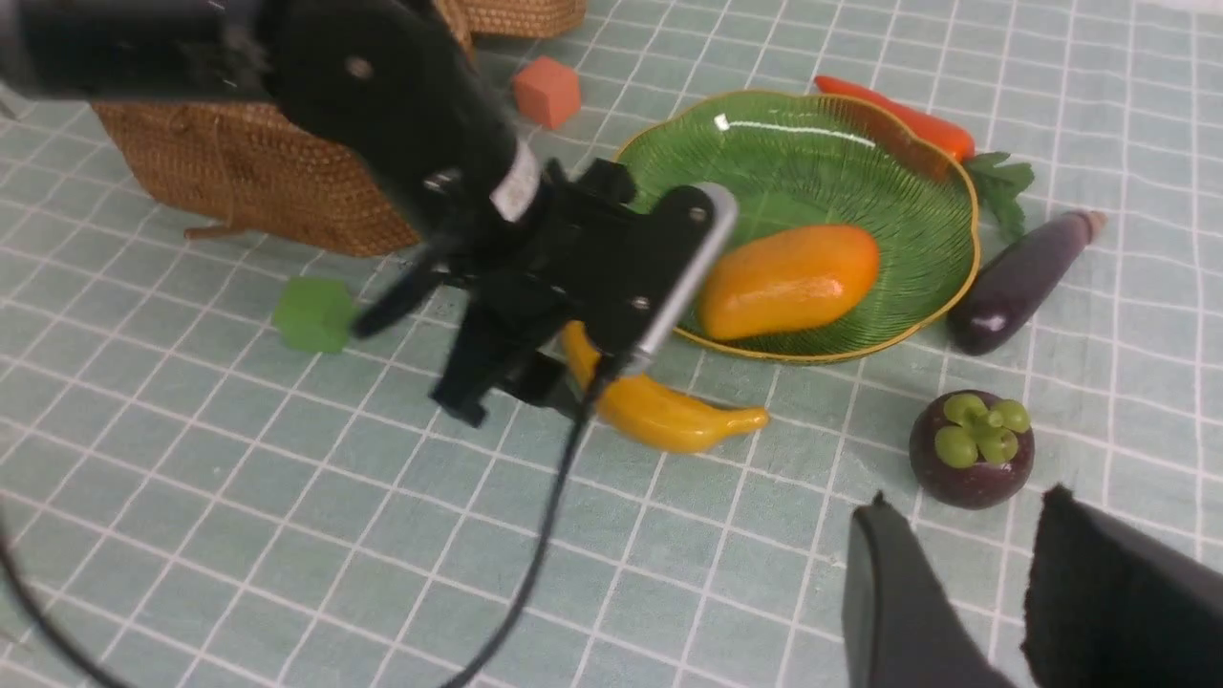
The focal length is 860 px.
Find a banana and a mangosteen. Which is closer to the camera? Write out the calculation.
Banana: pixel (655, 414), depth ≈ 49.6 cm
Mangosteen: pixel (970, 438), depth ≈ 44.9 cm
Depths: 44.9 < 49.6
Answer: mangosteen
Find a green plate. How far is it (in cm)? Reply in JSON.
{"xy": [822, 163], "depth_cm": 64.3}
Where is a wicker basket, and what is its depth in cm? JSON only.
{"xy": [223, 161], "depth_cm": 57.6}
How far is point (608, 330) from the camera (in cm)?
35.1
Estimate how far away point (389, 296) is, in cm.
36.3
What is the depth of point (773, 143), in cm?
64.8
